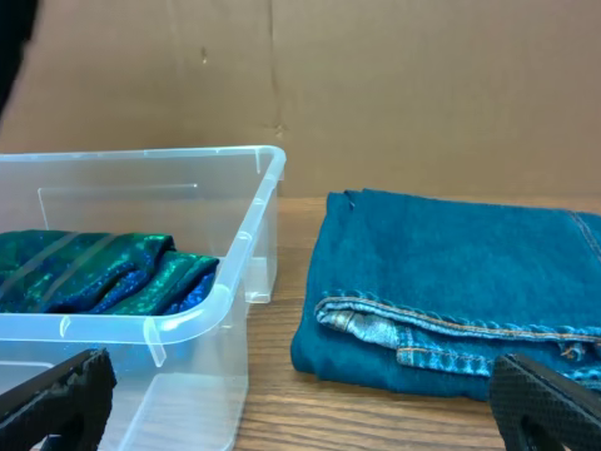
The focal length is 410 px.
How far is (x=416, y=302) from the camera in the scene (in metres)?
0.316

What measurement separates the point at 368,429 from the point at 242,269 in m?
0.149

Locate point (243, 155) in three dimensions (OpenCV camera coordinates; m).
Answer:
(-0.058, -0.071, 0.418)

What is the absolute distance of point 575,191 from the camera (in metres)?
0.593

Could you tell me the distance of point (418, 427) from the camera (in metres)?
0.277

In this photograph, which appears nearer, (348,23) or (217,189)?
(217,189)

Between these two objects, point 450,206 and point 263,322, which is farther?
point 450,206

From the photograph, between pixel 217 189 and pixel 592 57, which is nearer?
pixel 217 189

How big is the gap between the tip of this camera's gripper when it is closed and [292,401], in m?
0.230

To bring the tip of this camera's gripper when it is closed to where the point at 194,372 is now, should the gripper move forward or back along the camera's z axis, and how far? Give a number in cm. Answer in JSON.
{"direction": "forward", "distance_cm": 12.1}

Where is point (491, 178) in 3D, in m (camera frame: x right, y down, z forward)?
(0.283, -0.070, 0.600)

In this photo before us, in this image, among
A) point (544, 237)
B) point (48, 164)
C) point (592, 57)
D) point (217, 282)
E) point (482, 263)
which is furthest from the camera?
point (592, 57)

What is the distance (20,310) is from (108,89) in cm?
38.7

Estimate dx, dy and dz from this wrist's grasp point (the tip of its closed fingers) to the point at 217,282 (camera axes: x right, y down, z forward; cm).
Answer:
(-4.4, -0.4, 12.0)

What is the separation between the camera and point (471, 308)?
314 millimetres

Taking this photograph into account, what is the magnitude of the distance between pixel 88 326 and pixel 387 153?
0.495 m

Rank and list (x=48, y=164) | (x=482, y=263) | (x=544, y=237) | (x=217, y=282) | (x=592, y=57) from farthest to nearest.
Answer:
(x=592, y=57), (x=48, y=164), (x=544, y=237), (x=482, y=263), (x=217, y=282)

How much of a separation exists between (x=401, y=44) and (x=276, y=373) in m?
0.445

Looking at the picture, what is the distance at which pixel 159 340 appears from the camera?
187 mm

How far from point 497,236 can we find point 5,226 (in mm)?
559

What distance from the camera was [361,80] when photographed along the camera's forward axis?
56.3cm

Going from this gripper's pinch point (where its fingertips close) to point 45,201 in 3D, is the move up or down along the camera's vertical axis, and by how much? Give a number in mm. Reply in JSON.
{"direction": "up", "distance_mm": 63}

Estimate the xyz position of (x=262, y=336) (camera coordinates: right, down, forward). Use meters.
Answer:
(-0.034, 0.100, 0.367)

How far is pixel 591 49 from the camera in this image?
51.4cm

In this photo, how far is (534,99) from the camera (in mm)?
547

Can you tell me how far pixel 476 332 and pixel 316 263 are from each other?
14.0 centimetres

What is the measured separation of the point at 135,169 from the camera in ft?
1.434
